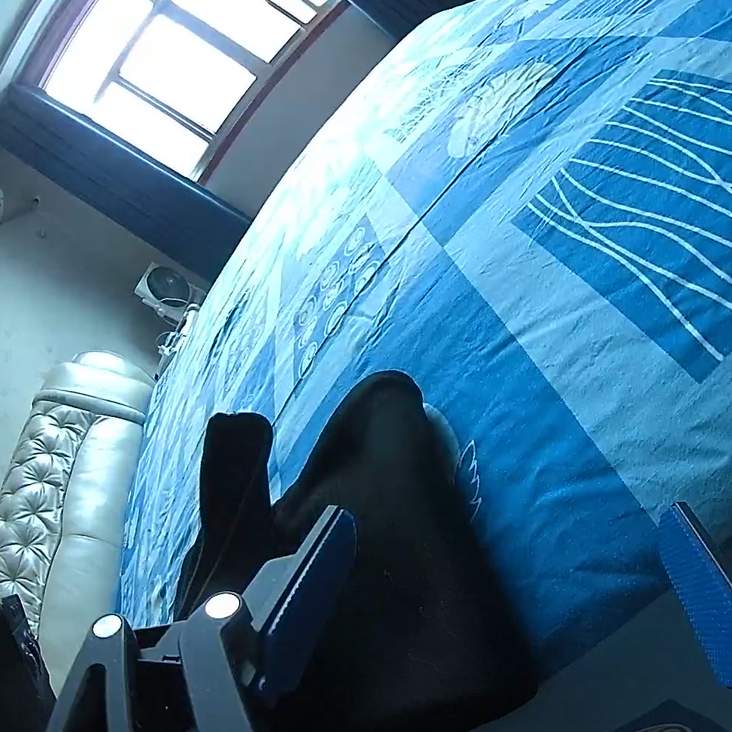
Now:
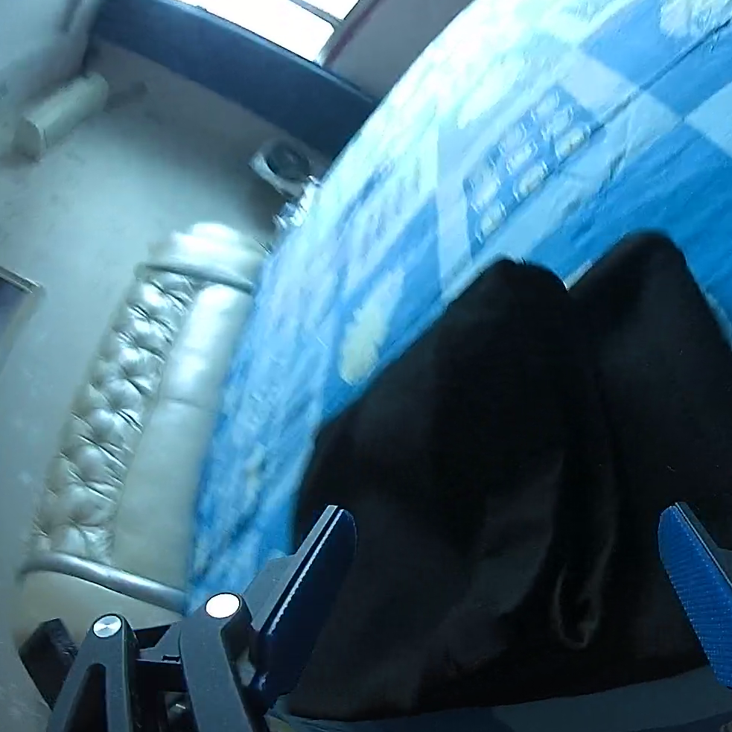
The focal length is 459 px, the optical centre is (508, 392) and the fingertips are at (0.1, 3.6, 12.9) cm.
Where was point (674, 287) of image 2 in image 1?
[395, 423]
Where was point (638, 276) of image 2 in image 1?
[364, 419]
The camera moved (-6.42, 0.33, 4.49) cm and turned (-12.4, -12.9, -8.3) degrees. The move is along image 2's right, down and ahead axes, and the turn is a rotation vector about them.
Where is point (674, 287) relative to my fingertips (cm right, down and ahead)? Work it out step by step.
Same point in image 1: (395, 423)
Lens distortion: too large to triangulate
Depth: about 16.2 cm
Right of the camera: about 6.3 cm
Down from the camera: about -3.9 cm
Offset = (right, down, depth) - fingertips = (6.3, -3.9, 16.2) - (0.1, 3.6, 12.9) = (6.2, -7.5, 3.3) cm
Between the fingers? no
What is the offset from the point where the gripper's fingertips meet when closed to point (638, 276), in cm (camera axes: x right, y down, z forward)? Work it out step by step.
Same point in image 1: (364, 419)
Lens distortion: small
Without the rotation = (364, 419) rotated by (12.4, 12.9, 8.3) degrees = (475, 307)
Parallax in x = 475 - 638 = -163 px
Pixels from centre = 475 - 508 = -33 px
Depth = (focal length * move right - pixels from centre * move ahead) / parallax = (459 * (-6.42) - (-33) * 4.49) / (-163) = (-2946.78 - (-148.17)) / (-163) = -2798.61 / (-163) = 17.2 cm
Right of the camera: about 5.1 cm
Down from the camera: about -4.6 cm
Offset = (right, down, depth) - fingertips = (5.1, -4.6, 17.2) - (0.1, 3.6, 12.9) = (5.0, -8.2, 4.3) cm
Between the fingers? no
